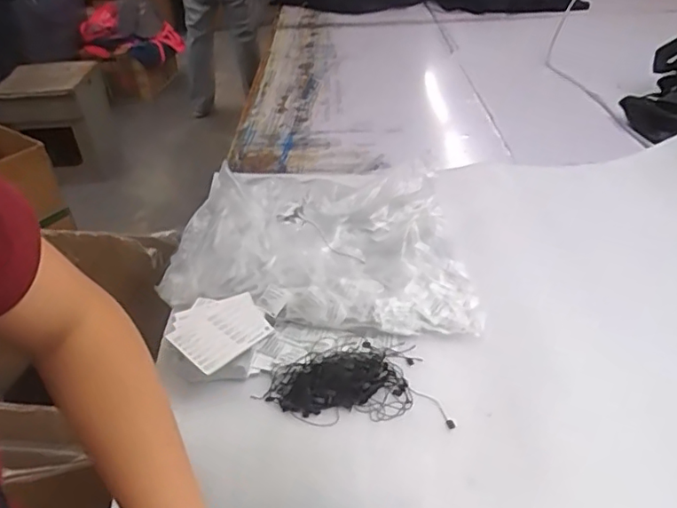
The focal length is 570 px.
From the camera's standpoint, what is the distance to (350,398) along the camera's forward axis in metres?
0.663

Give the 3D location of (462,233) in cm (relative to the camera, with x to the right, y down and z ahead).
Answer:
(23.4, -3.9, 107.5)

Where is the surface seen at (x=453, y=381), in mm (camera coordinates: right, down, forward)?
(141, 156, 695)

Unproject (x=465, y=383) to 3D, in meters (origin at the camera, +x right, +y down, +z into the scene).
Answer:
(0.154, 0.157, 0.692)

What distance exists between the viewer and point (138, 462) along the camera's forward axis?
0.368 meters

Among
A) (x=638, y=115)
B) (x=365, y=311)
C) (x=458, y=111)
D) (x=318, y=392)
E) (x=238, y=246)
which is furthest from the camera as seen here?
(x=458, y=111)

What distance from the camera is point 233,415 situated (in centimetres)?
63.8

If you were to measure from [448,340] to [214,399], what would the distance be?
31.0 centimetres

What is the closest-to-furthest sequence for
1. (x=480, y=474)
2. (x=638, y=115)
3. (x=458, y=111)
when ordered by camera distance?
1. (x=480, y=474)
2. (x=638, y=115)
3. (x=458, y=111)

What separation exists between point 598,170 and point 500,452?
708mm

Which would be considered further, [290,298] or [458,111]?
[458,111]

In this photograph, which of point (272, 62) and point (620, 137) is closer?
point (620, 137)

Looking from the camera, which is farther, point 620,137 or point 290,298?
point 620,137

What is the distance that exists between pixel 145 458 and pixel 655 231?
3.179 ft

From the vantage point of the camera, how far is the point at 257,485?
0.561 metres

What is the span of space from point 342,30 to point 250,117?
775 mm

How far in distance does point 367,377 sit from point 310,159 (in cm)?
64.9

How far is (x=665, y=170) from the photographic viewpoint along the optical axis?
1079 millimetres

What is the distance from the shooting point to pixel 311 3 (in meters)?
2.307

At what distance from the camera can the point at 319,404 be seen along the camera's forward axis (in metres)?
0.657

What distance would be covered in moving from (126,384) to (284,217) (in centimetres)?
55.1

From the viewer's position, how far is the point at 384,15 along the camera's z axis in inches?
80.28

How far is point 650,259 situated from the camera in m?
0.998
